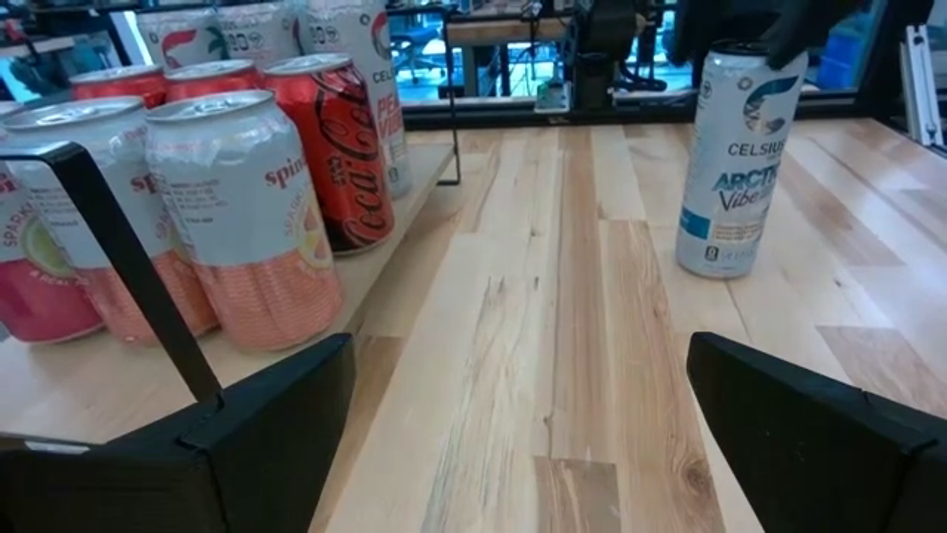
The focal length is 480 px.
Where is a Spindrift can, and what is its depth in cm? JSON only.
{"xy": [747, 101], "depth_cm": 29.1}
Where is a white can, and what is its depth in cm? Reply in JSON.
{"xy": [182, 34], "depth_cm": 34.7}
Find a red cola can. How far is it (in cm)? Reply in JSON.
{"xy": [215, 76], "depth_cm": 28.1}
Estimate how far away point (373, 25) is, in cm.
36.4
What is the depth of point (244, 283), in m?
0.239
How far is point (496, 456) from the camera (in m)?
0.257
